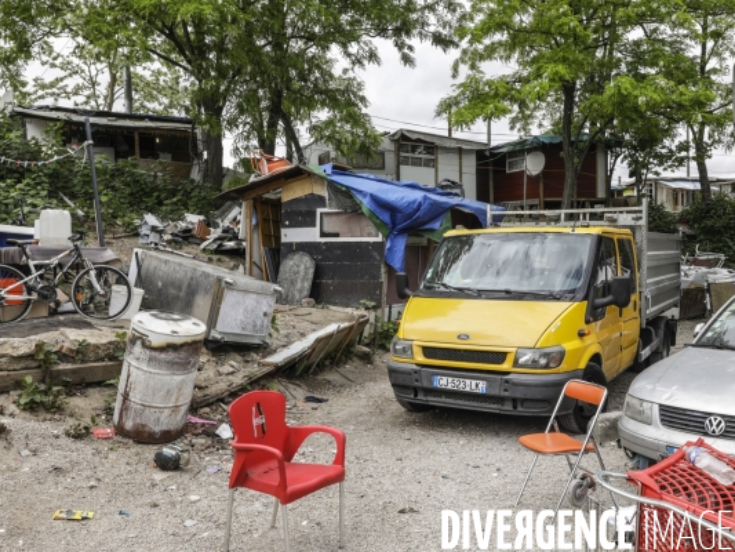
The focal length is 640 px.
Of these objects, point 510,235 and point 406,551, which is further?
point 510,235

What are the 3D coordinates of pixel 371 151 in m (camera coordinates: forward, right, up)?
(21.88, 0.14, 4.25)

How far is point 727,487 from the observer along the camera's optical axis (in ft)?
8.05

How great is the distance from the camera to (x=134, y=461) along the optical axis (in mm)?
5426

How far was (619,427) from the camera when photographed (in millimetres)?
4674

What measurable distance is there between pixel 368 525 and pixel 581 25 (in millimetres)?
16766

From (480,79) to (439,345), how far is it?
14.7m

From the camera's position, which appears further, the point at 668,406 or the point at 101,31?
the point at 101,31

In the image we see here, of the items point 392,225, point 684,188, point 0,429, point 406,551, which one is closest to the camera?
point 406,551

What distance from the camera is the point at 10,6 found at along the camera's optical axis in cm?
1989

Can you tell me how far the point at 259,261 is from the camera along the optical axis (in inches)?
567

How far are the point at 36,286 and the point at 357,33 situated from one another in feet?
50.8

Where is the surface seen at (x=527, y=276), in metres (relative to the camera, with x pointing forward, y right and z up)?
(6.70, 1.68, -0.01)

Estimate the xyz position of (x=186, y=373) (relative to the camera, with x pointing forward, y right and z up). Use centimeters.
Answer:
(564, -157, -85)

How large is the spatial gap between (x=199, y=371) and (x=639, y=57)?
1827cm

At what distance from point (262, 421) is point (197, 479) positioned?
1.65 m

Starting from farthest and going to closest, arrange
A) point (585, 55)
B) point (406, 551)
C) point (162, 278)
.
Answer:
point (585, 55)
point (162, 278)
point (406, 551)

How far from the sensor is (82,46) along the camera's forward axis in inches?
810

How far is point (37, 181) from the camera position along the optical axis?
51.3ft

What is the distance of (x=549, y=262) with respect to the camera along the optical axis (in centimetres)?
674

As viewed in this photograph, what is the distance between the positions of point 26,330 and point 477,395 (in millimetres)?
5190

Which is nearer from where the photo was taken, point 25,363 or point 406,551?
point 406,551

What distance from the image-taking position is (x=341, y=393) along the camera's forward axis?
8428 mm
